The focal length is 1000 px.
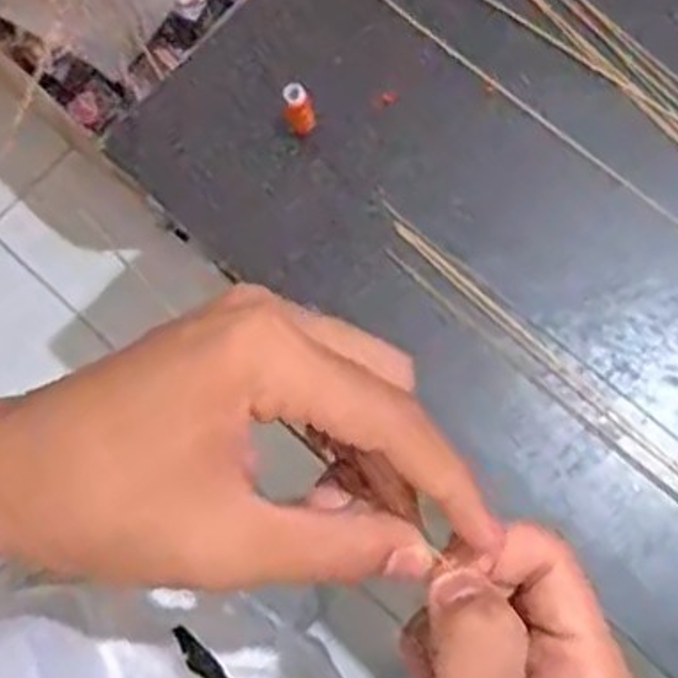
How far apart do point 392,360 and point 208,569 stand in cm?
7.7

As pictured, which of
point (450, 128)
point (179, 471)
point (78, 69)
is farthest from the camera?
point (78, 69)

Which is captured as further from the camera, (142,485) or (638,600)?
(638,600)

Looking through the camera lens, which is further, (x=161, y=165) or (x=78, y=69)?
(x=78, y=69)

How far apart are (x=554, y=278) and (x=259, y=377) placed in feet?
1.492

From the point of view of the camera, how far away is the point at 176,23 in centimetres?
110.2

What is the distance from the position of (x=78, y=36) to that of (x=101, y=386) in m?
0.868

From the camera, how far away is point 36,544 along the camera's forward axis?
0.289 meters

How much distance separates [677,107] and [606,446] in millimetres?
261

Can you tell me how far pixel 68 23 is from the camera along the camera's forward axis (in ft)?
3.481

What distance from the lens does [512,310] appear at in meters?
0.696

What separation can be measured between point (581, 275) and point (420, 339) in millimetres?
121

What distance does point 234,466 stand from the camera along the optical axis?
28.6 centimetres

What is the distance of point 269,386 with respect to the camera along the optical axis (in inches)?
10.99

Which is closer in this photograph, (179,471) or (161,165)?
(179,471)

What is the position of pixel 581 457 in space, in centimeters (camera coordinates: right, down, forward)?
(16.1, 7.6, 67.4)

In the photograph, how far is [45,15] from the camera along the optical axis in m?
1.060

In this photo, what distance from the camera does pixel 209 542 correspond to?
29.1 cm

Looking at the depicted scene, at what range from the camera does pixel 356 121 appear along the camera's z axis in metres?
0.726

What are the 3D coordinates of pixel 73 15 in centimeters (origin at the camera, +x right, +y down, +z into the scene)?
(-28.7, -35.0, 105.8)

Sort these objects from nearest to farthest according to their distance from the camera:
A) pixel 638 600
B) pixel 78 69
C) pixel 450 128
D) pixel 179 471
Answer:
pixel 179 471, pixel 638 600, pixel 450 128, pixel 78 69

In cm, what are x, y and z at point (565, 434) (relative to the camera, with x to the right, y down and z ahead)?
(15.1, 6.1, 67.6)

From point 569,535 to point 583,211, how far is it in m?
0.219
